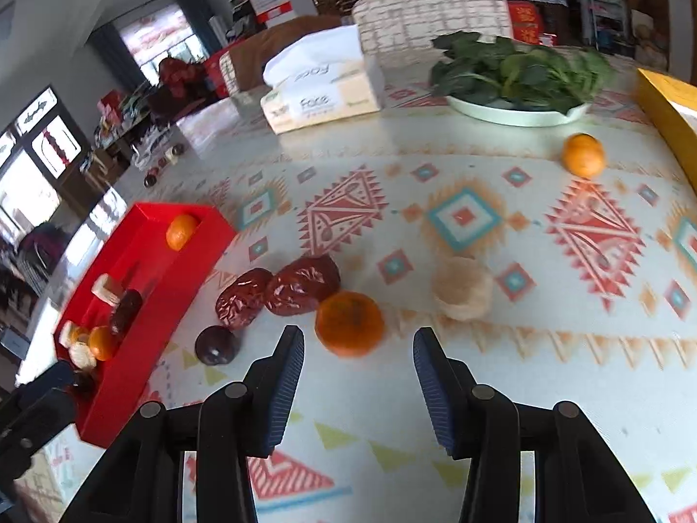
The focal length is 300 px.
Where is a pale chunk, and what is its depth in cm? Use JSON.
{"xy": [462, 287], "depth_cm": 13.5}
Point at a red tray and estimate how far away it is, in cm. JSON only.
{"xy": [162, 290], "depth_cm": 19.3}
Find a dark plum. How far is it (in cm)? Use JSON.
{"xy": [217, 345], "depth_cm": 15.9}
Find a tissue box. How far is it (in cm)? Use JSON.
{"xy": [322, 85], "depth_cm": 29.4}
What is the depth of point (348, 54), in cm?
28.8
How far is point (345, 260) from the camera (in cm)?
19.4
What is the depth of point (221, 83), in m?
2.285
